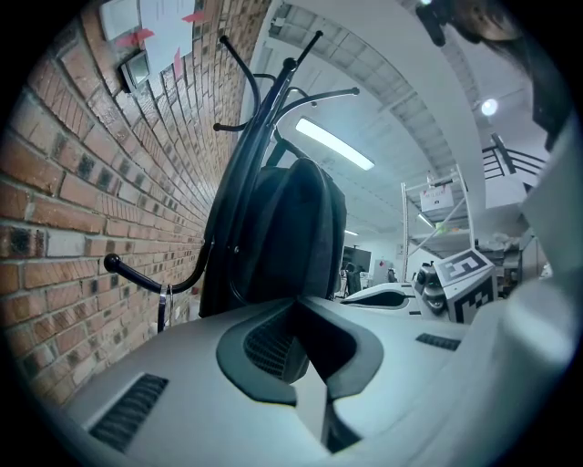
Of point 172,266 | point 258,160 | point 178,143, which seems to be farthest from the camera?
point 172,266

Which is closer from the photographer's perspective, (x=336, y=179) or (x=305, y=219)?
(x=305, y=219)

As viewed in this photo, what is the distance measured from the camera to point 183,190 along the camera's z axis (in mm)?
677

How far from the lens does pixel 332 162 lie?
2260 millimetres

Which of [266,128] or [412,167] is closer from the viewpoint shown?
[266,128]

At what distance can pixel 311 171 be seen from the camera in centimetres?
19.6

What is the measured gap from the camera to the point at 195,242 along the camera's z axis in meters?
1.14

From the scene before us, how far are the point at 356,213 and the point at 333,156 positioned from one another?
7.668ft

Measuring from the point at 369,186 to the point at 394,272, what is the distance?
2.60 metres

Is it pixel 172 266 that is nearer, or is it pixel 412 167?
pixel 172 266

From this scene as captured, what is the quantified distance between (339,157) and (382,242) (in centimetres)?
331.5

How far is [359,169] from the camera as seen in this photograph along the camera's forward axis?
2.29 meters

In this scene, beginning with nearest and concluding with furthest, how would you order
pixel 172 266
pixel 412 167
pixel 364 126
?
pixel 172 266 → pixel 364 126 → pixel 412 167

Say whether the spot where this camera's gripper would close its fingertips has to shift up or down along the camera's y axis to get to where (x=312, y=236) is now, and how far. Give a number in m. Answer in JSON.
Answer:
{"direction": "up", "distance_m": 0.047}

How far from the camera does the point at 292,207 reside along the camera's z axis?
7.54 inches

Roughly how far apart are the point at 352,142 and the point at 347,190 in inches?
56.11

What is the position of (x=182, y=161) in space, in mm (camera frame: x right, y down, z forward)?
(-574, -368, 561)

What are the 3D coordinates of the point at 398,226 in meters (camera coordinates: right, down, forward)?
(3.417, -0.175, 3.785)

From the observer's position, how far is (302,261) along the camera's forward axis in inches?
6.98

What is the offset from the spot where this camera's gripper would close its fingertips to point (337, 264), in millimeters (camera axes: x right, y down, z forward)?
(59, -4, 86)

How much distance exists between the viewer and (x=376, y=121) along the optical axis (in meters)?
1.28

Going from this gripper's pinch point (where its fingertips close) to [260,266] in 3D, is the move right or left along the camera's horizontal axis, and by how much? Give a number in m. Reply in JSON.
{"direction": "left", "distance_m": 0.052}

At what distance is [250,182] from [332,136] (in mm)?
1586

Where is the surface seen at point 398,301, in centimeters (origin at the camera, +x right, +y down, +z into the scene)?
(14.6, 9.5, 14.9)

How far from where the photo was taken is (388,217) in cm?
370.8

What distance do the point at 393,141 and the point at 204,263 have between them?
7.972 ft

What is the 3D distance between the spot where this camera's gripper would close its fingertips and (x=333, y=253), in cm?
10.1
